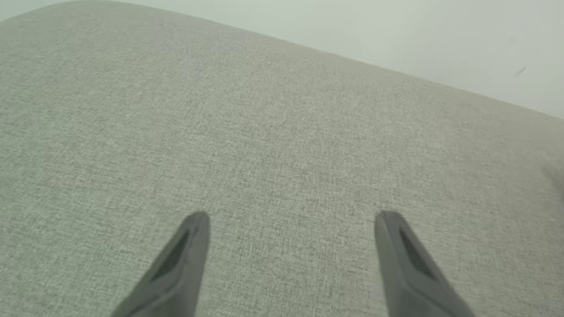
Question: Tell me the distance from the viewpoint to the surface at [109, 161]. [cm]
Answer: ~23.3 cm

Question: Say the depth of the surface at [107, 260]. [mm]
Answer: ~184 mm

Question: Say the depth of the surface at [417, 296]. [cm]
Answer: ~7.6 cm

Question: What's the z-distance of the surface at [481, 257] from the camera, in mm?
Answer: ~218 mm

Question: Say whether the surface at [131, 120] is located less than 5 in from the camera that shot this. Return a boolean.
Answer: false

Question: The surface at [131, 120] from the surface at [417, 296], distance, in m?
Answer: ~0.229 m

